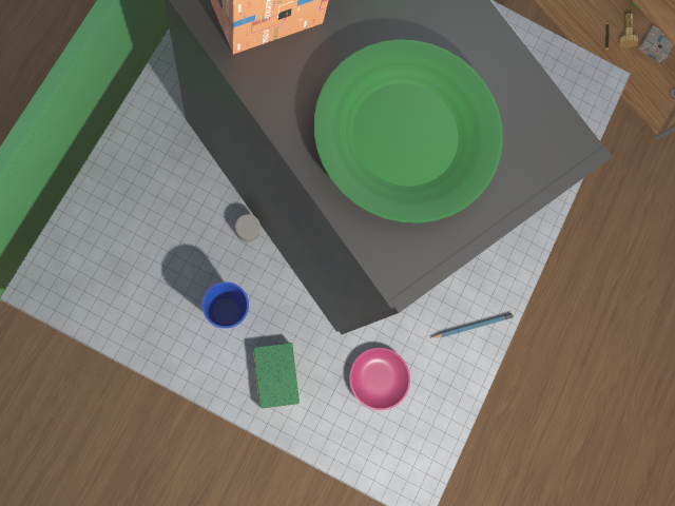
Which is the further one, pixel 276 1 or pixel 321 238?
pixel 321 238

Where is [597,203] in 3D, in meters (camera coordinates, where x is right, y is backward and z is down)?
(0.721, -1.932, -0.136)

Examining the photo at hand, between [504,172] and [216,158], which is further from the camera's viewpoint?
[216,158]

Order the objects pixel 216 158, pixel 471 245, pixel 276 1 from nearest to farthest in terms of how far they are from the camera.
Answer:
pixel 276 1 → pixel 471 245 → pixel 216 158

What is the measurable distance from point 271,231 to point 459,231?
0.376m

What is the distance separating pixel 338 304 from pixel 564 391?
1.116 meters

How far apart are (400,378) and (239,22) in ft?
1.997

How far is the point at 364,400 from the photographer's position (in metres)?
1.038

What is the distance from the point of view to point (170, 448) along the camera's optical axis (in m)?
1.640

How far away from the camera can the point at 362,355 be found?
1.044 m

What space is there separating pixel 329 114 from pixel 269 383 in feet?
1.505

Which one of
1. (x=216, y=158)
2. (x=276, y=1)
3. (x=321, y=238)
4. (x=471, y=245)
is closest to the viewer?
(x=276, y=1)

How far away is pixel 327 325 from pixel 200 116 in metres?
0.372

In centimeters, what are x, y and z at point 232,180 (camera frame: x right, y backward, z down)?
(-16.5, -105.4, -11.3)

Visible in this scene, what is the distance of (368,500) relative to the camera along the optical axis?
5.550 ft

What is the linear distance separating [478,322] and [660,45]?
1357 millimetres

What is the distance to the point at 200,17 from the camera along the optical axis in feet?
2.384

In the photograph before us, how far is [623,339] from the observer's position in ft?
6.138

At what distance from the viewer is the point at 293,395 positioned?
100.9 cm

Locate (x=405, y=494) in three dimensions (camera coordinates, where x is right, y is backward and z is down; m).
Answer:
(0.103, -1.035, 0.367)

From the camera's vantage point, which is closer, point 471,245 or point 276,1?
point 276,1

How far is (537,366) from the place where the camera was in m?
1.821

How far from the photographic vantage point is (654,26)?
2022mm
